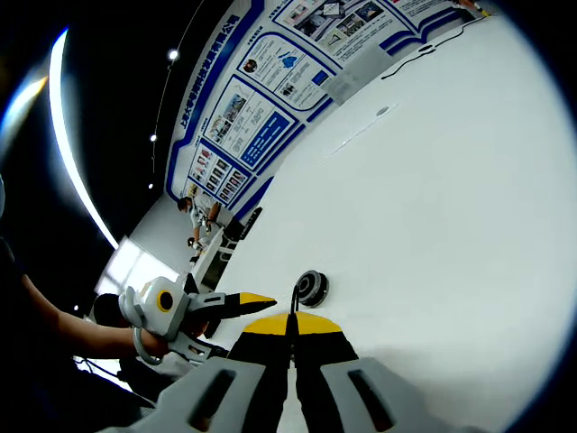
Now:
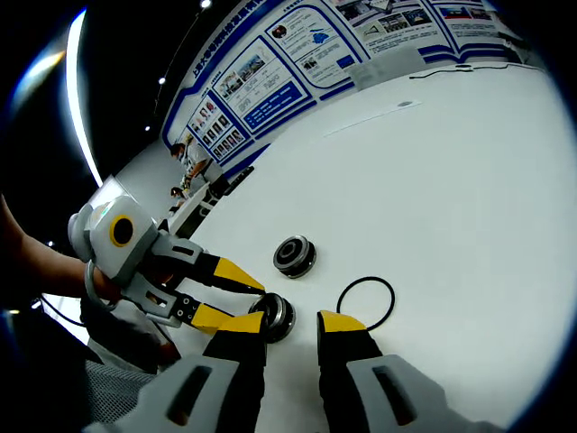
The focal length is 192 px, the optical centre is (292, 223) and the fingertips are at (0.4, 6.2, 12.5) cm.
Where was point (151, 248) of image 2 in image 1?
[188, 308]
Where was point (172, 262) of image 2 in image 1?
[206, 310]
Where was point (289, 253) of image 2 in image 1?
[305, 287]
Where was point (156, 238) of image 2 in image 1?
[189, 301]
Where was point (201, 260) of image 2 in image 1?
[228, 299]
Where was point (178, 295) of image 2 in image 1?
[213, 347]
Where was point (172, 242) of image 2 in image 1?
[202, 298]
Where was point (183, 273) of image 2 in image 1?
[216, 318]
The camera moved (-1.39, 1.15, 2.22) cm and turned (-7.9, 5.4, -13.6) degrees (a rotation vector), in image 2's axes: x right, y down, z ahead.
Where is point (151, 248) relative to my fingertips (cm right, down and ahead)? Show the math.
Same point in image 1: (188, 308)
Lens distortion: too large to triangulate
Estimated depth ≈ 15.5 cm
Right of the camera ≈ -14.4 cm
Down from the camera ≈ 2.6 cm
From the fingertips = (right, down, depth) - fingertips = (-14.4, 2.6, 15.5) - (0.4, 6.2, 12.5) = (-14.8, -3.6, 3.0) cm
Between the fingers? no
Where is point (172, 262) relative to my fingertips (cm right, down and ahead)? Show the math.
Same point in image 1: (206, 310)
Lens distortion: too large to triangulate
Estimated depth ≈ 16.0 cm
Right of the camera ≈ -11.8 cm
Down from the camera ≈ 3.8 cm
From the fingertips = (right, down, depth) - fingertips = (-11.8, 3.8, 16.0) - (0.4, 6.2, 12.5) = (-12.2, -2.4, 3.5) cm
Between the fingers? no
